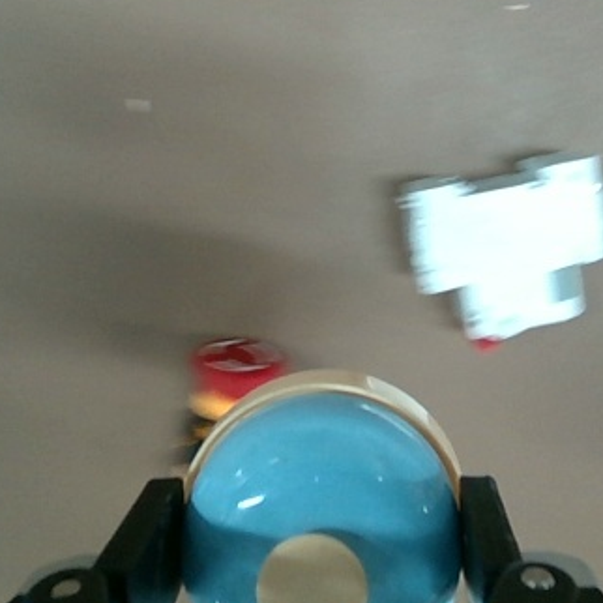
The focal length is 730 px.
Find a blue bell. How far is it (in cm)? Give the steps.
Pixel: (315, 542)
Endpoints: (186, 530), (457, 530)
Size in pixels = 457 - 186 = 271 px
Actual size ≈ 5.3 cm
Depth = focal length * actual size / size in pixels = 730 * 5.3 / 271 = 14.3 cm
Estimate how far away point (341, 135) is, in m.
0.316
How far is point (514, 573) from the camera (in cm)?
11.4
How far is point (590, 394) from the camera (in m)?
0.348
